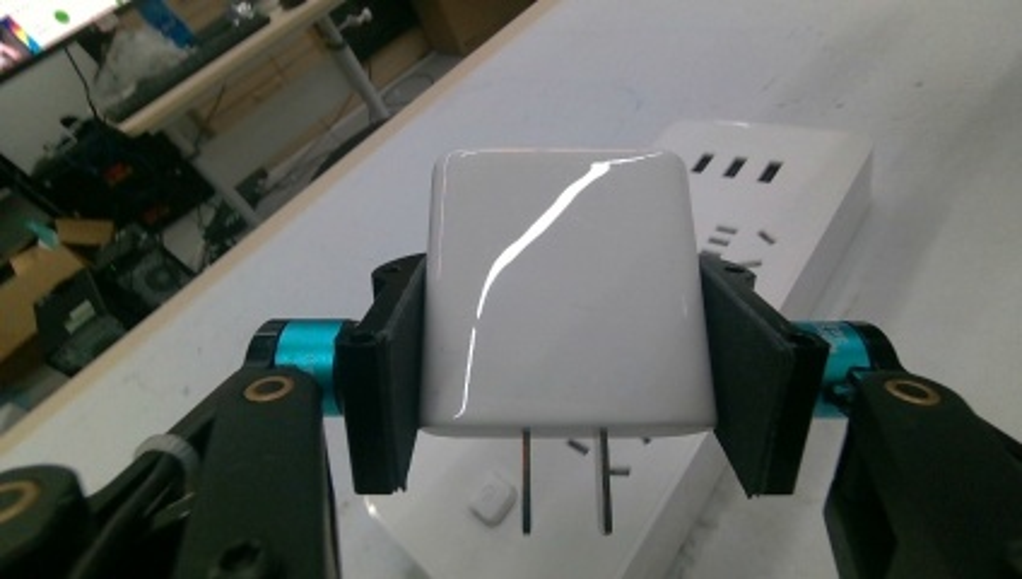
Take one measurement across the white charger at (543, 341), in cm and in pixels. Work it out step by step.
True span ≈ 4.1 cm
Opposite edges: (425, 341), (705, 341)
Span in pixels = 705 − 425 = 280 px
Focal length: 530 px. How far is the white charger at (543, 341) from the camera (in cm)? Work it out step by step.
Distance = focal length × true span / span in pixels = 530 × 4.1 / 280 = 7.8 cm
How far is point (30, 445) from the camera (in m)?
0.331
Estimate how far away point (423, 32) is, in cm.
257.4
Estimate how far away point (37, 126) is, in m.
2.285
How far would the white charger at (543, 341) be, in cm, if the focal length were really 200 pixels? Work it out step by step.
Distance = focal length × true span / span in pixels = 200 × 4.1 / 280 = 2.9 cm
